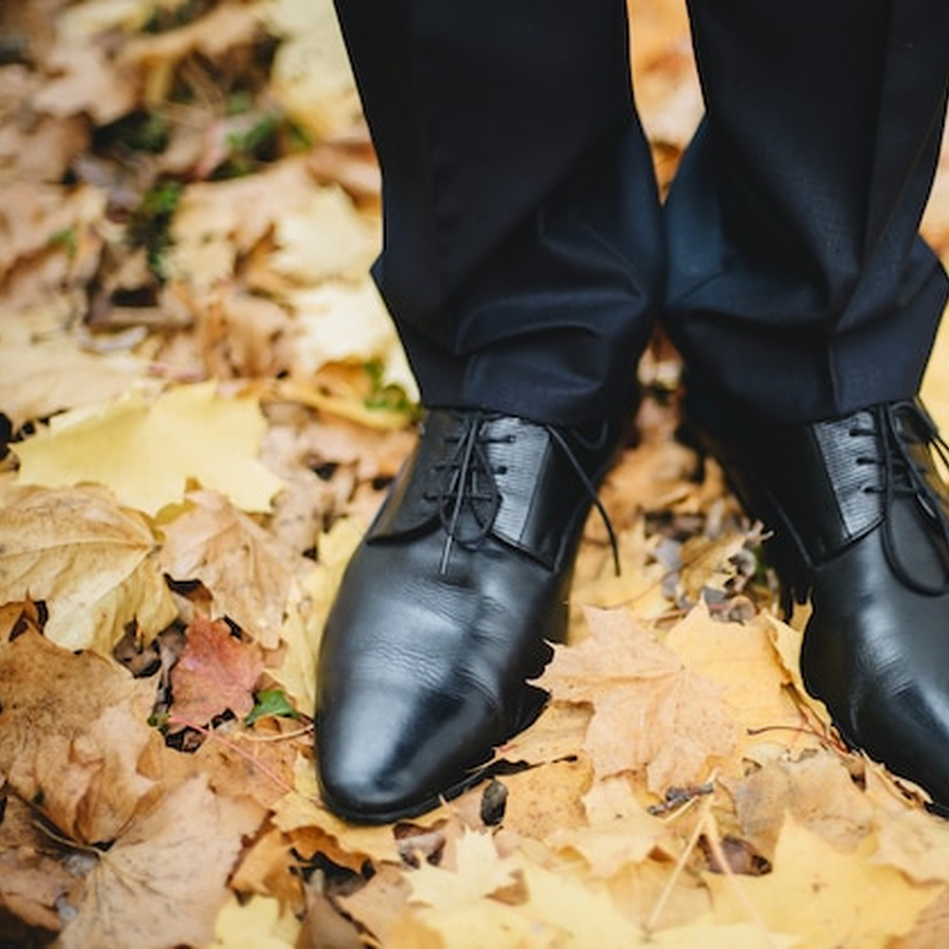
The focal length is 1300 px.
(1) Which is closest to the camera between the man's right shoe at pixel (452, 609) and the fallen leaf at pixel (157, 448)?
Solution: the man's right shoe
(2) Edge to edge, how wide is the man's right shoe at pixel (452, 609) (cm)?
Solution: 9.1 centimeters
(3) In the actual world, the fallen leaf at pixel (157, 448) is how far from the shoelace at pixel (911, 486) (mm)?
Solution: 350 millimeters
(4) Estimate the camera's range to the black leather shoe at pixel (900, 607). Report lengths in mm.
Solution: 530 millimeters
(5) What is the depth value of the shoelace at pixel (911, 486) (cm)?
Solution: 55.3 centimeters
